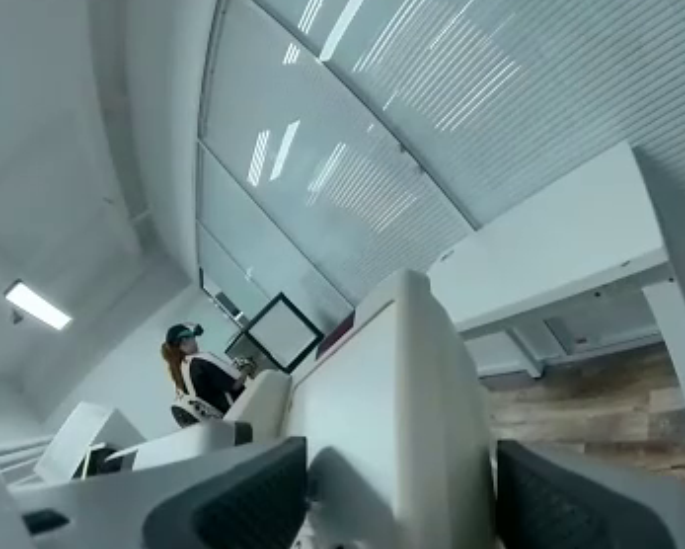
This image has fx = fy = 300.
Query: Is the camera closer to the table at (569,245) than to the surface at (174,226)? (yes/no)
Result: Yes.
